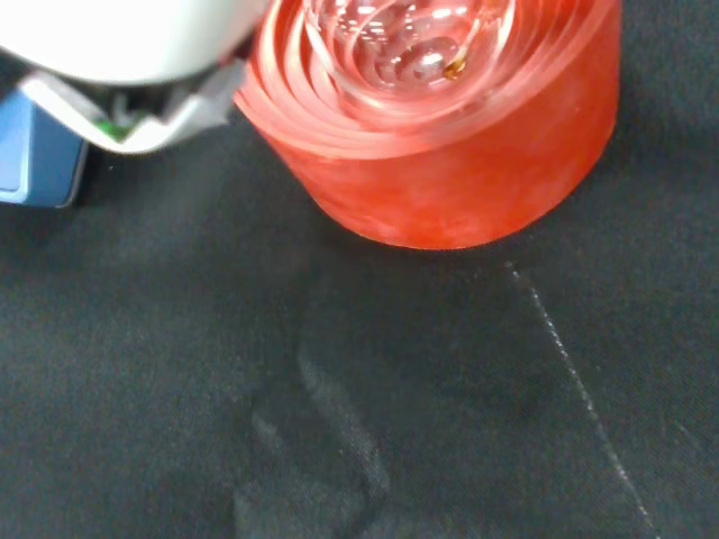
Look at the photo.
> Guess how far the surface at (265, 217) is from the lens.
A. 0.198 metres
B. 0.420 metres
A
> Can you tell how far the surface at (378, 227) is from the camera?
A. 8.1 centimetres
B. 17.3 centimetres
B
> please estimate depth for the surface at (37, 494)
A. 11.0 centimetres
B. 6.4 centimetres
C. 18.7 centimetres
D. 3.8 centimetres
C
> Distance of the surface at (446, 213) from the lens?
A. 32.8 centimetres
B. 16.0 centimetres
B
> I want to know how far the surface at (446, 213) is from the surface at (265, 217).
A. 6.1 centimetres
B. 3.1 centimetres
A
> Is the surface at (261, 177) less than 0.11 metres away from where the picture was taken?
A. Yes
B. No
B
